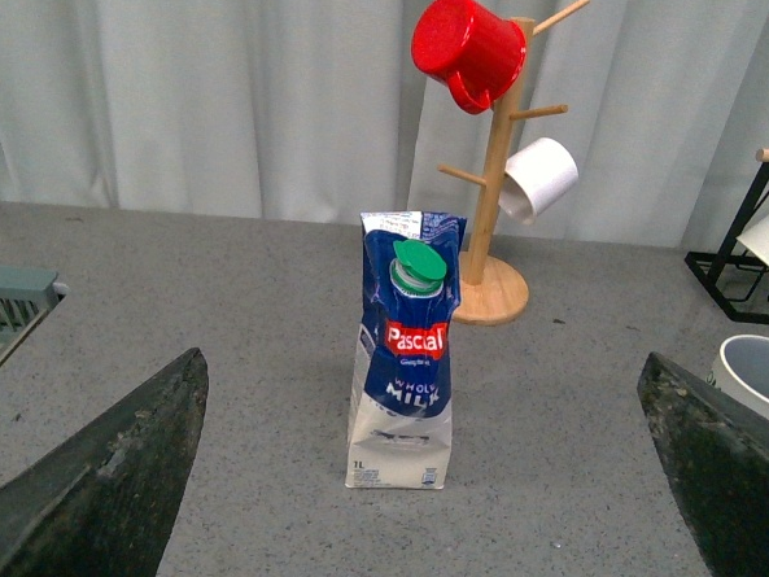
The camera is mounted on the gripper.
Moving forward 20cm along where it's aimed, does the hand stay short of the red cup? yes
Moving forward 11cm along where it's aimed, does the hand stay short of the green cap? yes
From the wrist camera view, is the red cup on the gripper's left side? no
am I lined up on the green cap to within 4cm no
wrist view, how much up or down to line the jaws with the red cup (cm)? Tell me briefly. Move 1.9cm up.
